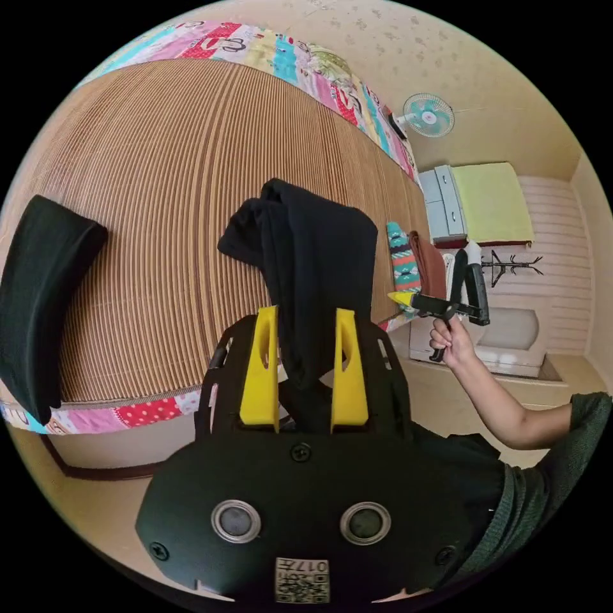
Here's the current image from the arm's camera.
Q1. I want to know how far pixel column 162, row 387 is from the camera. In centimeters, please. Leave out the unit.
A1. 15.5

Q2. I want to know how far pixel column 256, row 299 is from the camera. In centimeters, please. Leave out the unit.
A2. 22.2

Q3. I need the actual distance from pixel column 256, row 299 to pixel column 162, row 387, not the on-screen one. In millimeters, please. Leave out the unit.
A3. 160

